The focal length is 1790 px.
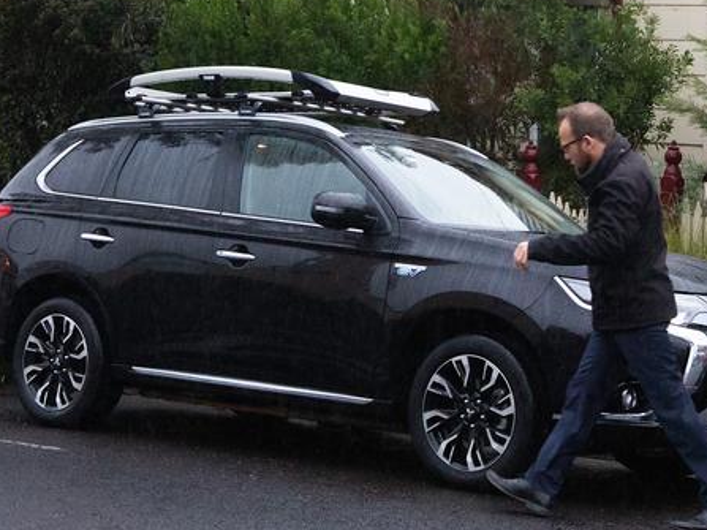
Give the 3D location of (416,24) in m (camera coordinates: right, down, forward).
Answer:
(0.52, -1.97, 14.63)

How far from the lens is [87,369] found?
9961mm

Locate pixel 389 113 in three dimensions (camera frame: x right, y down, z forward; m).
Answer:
(0.22, -0.92, 10.85)

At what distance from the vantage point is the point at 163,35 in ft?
50.8

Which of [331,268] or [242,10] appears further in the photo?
[242,10]

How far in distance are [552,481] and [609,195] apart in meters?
1.30

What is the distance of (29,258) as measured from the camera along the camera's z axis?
1028cm

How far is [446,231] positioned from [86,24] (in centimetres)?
936

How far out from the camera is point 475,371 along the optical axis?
8434 millimetres

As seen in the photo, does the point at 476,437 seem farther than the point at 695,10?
No

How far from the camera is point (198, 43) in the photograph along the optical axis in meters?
14.9

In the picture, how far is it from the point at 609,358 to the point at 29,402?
388 cm

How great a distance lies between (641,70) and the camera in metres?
15.1

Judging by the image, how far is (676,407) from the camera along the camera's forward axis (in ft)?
25.1

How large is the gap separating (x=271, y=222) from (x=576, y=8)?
780cm

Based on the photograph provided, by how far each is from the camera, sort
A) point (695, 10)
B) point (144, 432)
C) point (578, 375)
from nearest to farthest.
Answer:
point (578, 375), point (144, 432), point (695, 10)

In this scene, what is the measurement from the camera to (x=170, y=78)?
10.7 meters

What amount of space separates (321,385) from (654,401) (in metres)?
1.95

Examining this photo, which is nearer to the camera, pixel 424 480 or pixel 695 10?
pixel 424 480

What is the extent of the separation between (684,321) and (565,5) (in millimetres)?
8958

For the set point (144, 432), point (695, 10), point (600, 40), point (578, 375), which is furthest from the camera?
point (695, 10)

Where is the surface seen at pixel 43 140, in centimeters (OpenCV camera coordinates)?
(-318, -128, 1843)

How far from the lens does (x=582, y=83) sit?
1498cm
